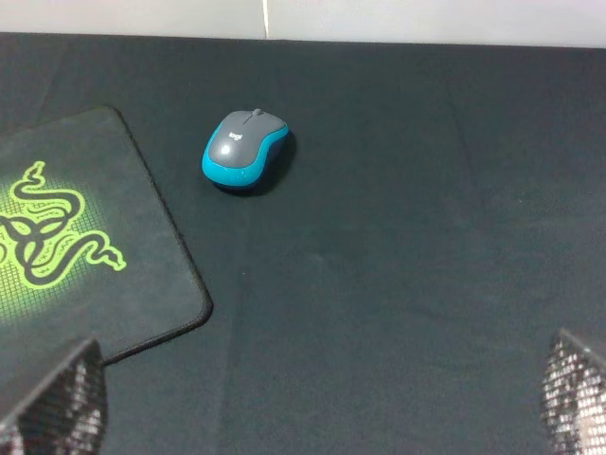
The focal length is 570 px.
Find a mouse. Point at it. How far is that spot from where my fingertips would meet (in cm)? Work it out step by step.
Where the fingertips would meet: pixel (323, 377), depth ≈ 12.0 cm
Mouse: pixel (247, 139), depth ≈ 48.9 cm
Ahead = object depth − fingertip depth = 48.9 − 12.0 = 36.9 cm
Right of the fingertips ≈ -5.0 cm
Down from the fingertips ≈ -10.8 cm
Straight-line distance = √(ahead² + right² + down²) = √(36.9² + (-5.0)² + (-10.8)²) = 38.8 cm
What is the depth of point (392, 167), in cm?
52.2
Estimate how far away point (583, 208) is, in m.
0.484
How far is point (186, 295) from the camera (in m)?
0.434
